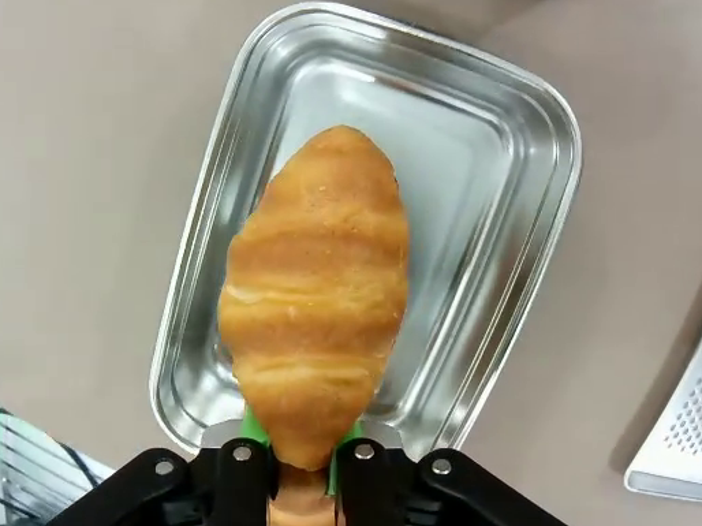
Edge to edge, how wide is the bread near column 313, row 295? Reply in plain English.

To grasp the bread near column 313, row 295, the gripper must open about 44 millimeters.

